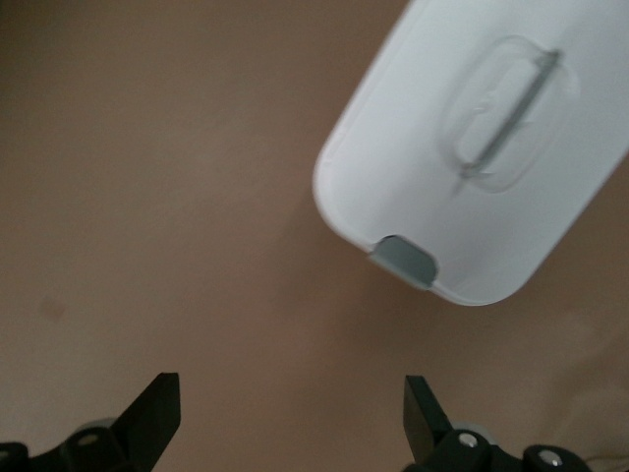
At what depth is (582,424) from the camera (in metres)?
0.598

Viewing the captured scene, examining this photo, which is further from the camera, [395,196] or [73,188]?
[73,188]

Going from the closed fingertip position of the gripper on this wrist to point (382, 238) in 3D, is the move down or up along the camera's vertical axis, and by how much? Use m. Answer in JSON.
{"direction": "up", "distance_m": 0.064}

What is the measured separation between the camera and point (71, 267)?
1.586 ft

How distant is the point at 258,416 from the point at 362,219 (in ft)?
1.181

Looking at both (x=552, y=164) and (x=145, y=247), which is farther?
(x=145, y=247)

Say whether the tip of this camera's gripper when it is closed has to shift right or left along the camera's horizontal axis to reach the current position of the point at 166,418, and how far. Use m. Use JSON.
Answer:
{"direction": "left", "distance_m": 0.045}

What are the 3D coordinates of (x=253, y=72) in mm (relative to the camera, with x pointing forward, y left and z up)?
(441, 75, 195)

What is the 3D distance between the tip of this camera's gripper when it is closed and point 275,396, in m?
0.413

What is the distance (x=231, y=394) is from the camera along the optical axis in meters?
0.537

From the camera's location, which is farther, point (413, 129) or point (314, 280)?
point (314, 280)

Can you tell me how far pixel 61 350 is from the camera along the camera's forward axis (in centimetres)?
50.8

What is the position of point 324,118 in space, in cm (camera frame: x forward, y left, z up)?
(45.7, -0.9, 14.6)

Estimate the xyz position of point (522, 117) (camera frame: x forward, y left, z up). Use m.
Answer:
(0.338, -0.183, 0.110)

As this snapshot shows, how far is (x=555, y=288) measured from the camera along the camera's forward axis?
53.6 cm

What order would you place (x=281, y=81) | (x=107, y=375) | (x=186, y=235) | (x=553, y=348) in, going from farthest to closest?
1. (x=553, y=348)
2. (x=107, y=375)
3. (x=186, y=235)
4. (x=281, y=81)

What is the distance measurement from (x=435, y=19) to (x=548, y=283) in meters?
0.400

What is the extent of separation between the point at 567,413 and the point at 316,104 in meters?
0.600

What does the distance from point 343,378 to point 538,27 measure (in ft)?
1.515

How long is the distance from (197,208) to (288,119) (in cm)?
15.7

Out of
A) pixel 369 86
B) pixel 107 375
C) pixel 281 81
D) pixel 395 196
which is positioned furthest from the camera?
pixel 107 375

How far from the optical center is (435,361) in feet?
1.790

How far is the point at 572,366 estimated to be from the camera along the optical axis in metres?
0.571

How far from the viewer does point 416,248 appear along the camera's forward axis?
35.3 cm

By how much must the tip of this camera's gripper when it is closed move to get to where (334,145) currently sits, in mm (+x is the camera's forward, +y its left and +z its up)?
(168, -25, 145)

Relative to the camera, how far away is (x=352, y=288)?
20.07 inches

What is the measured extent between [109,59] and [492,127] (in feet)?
1.370
